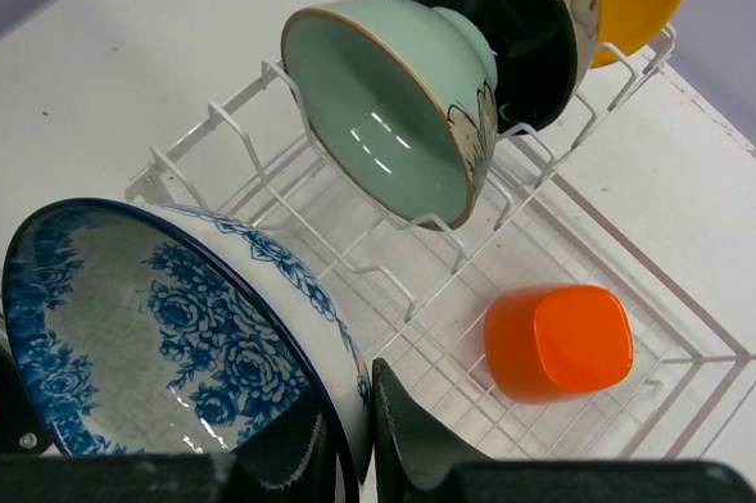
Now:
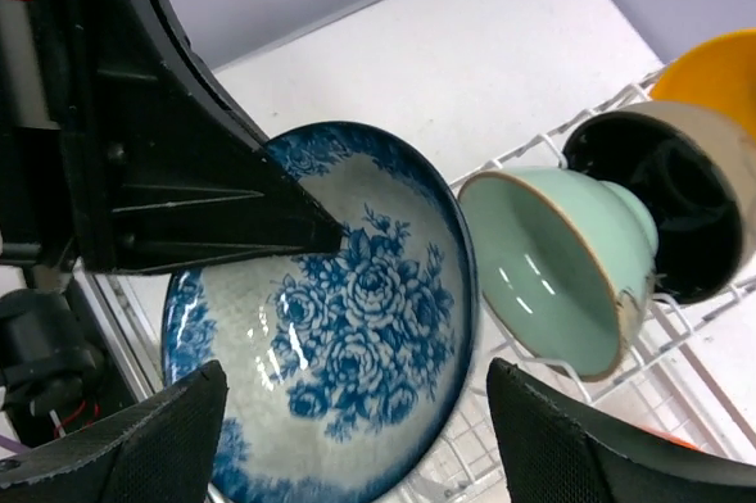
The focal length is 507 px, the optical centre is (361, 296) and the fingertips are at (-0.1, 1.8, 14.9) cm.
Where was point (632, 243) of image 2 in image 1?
[463, 64]
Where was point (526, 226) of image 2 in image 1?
[365, 77]
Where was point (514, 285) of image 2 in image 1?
[369, 148]
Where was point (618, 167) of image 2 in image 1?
out of view
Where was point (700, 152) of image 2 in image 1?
out of view
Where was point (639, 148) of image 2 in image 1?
out of view
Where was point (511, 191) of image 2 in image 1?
[334, 33]
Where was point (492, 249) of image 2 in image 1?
[338, 109]
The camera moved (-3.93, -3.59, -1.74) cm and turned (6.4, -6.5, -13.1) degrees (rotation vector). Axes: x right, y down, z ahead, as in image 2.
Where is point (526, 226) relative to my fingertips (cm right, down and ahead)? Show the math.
Match in image 1: (365, 77)
Lens distortion: small
Corrected for the turn = (365, 77) rotated by (-6.4, 6.5, 13.1) degrees = (463, 151)
Disparity in y = 151 - 226 = -75 px
Pixels from centre = 151 - 296 = -145 px
Depth = (focal length * move down - pixels from centre * move ahead) / disparity = (507 * (-3.59) - (-145) * (-1.74)) / (-75) = (-1820.13 - 252.3) / (-75) = -2072.43 / (-75) = 27.6 cm
Right of the camera = (x - centre x) * depth / focal length = (526 - 361) * 27.6 / 507 = 9.0 cm
Down from the camera = (y - centre y) * depth / focal length = (226 - 296) * 27.6 / 507 = -3.8 cm
From the fingertips = (right, down, depth) - fingertips = (9.0, -3.8, 27.6) - (-0.1, 1.8, 14.9) = (9.1, -5.6, 12.7) cm
Between the fingers? no
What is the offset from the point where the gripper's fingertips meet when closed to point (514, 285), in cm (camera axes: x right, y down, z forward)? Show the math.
Match in image 1: (369, 148)
Lens distortion: small
Corrected for the turn = (369, 148) rotated by (-6.4, 6.5, 13.1) degrees = (452, 218)
Disparity in y = 218 - 285 = -67 px
Pixels from centre = 218 - 296 = -78 px
Depth = (focal length * move down - pixels from centre * move ahead) / disparity = (507 * (-3.59) - (-78) * (-1.74)) / (-67) = (-1820.13 - 135.72) / (-67) = -1955.85 / (-67) = 29.2 cm
Right of the camera = (x - centre x) * depth / focal length = (514 - 361) * 29.2 / 507 = 8.8 cm
Down from the camera = (y - centre y) * depth / focal length = (285 - 296) * 29.2 / 507 = -0.6 cm
From the fingertips = (right, down, depth) - fingertips = (8.8, -0.6, 29.2) - (-0.1, 1.8, 14.9) = (8.9, -2.4, 14.3) cm
Between the fingers? no
